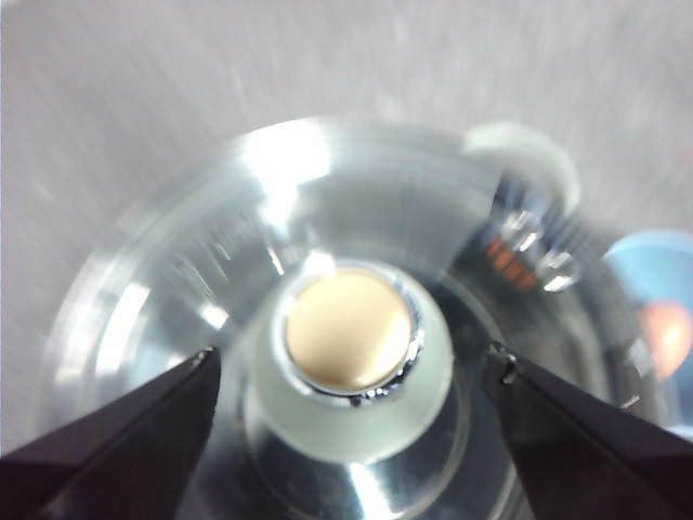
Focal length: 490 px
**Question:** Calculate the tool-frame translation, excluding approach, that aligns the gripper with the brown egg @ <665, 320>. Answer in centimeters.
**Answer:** 19.5 centimeters to the right, 7.2 centimeters down

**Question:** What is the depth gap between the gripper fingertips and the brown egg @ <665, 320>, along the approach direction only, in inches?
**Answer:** Approximately 6.4 inches

